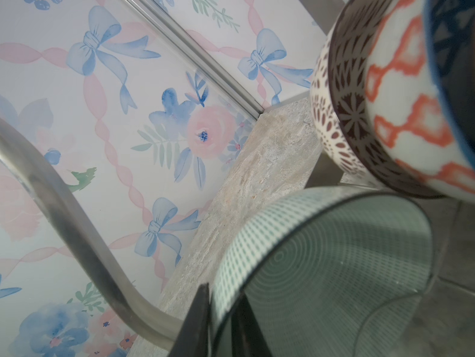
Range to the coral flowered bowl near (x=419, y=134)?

It's roughly 2.9 inches from the lens.

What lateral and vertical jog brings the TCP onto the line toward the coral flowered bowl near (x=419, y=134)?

I'd say 2.9 inches to the right and 2.7 inches up.

